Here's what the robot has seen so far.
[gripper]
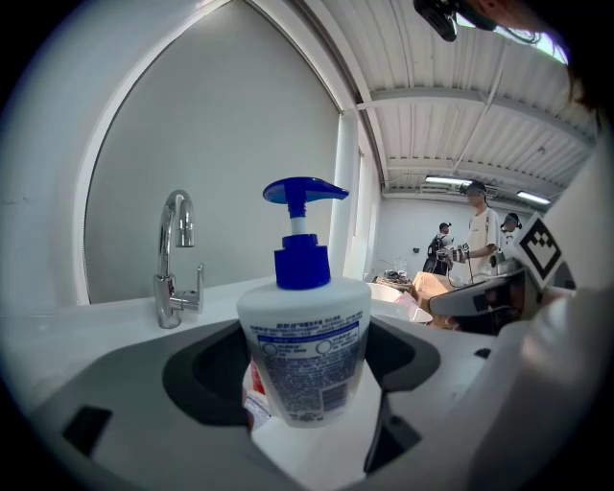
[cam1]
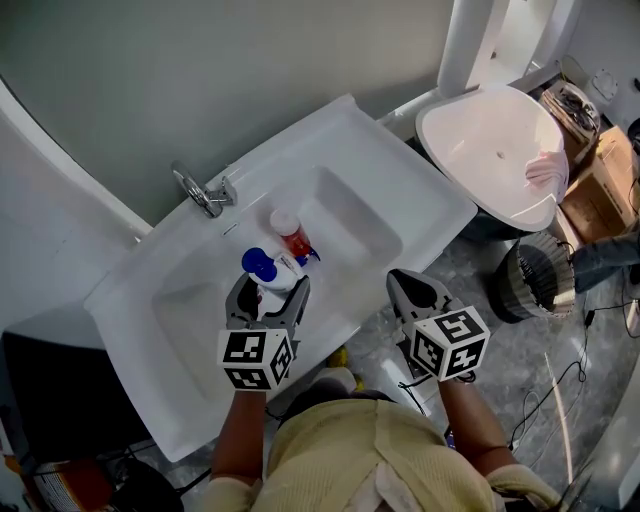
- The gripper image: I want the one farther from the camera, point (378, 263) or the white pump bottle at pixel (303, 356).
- point (378, 263)
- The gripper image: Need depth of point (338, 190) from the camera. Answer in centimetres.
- approximately 7.6 cm
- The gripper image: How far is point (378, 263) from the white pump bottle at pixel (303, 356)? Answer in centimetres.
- approximately 439.4 cm
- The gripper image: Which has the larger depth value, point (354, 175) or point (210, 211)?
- point (354, 175)
